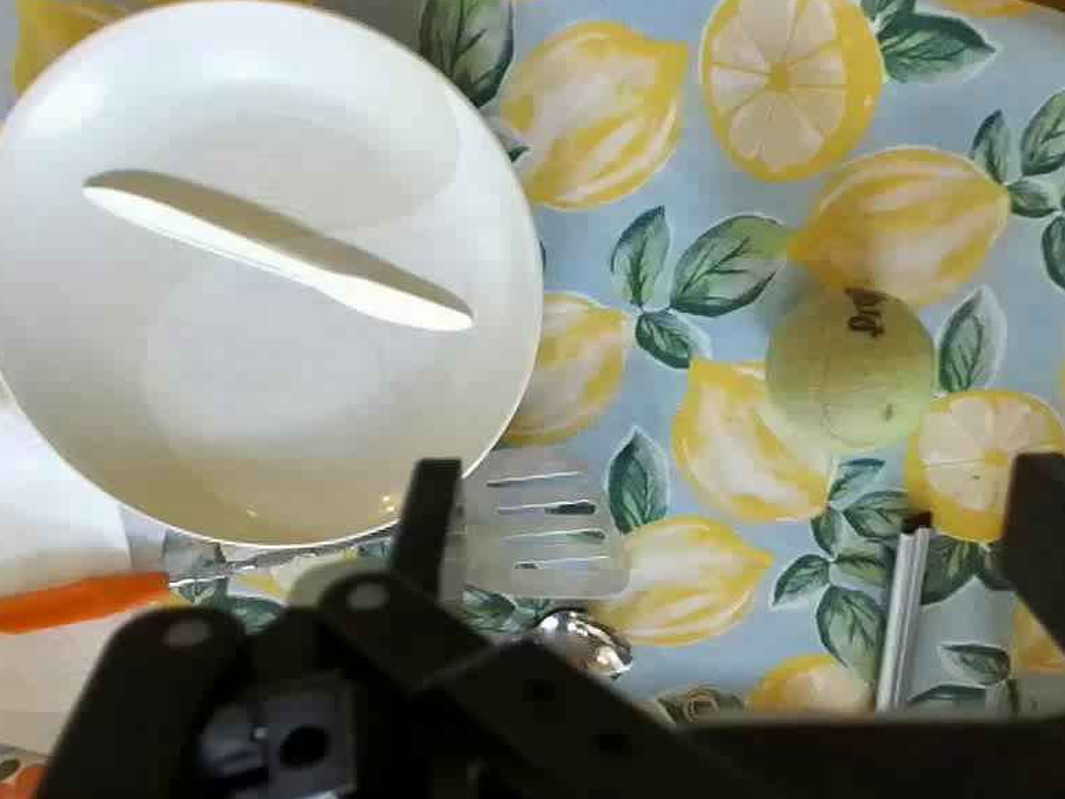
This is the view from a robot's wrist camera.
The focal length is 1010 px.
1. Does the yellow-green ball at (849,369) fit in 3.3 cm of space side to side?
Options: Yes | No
No
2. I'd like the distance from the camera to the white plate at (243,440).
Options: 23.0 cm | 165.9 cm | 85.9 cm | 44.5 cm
44.5 cm
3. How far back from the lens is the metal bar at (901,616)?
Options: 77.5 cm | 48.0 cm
48.0 cm
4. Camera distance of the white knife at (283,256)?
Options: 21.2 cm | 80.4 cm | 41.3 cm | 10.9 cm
41.3 cm
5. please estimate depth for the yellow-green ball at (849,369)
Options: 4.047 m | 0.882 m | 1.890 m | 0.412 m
0.412 m
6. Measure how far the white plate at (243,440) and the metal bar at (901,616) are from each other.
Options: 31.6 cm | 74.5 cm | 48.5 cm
31.6 cm
